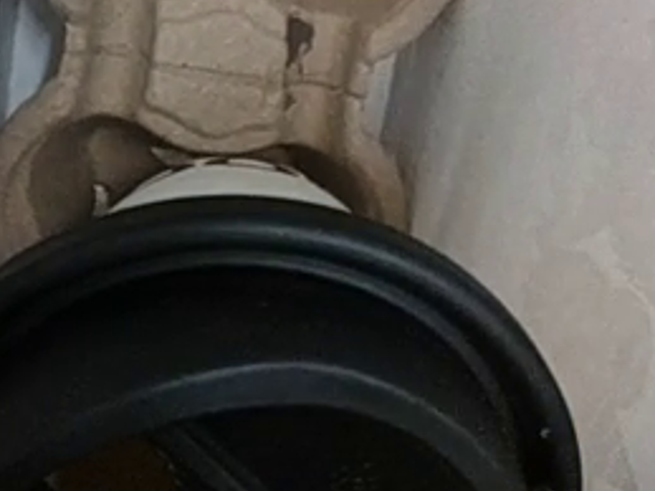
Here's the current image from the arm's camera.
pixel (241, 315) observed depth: 84 millimeters
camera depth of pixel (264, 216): 89 millimeters
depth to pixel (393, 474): 88 millimeters
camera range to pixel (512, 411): 98 millimeters
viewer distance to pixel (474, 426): 84 millimeters
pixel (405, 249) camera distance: 92 millimeters
